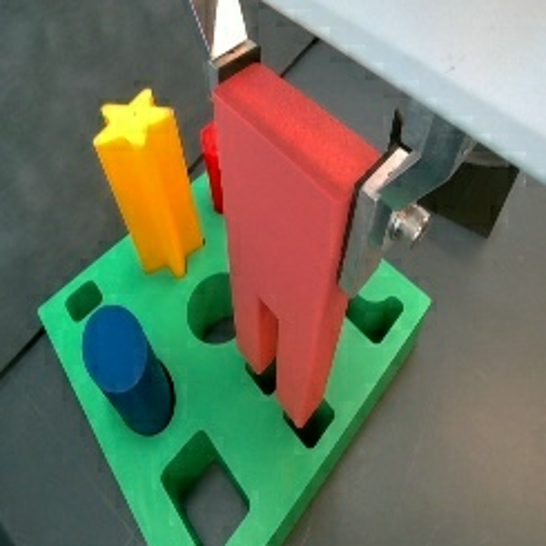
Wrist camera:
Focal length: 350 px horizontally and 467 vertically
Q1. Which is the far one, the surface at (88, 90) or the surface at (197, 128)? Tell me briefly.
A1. The surface at (197, 128).

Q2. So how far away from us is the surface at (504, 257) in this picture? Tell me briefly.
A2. 351 millimeters or so.

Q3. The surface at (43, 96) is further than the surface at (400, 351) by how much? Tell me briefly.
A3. Around 92 millimeters deeper.

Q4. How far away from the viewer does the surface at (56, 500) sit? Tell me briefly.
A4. Roughly 261 millimeters from the viewpoint.

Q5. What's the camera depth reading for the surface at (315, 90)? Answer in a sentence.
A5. That's 519 millimeters.

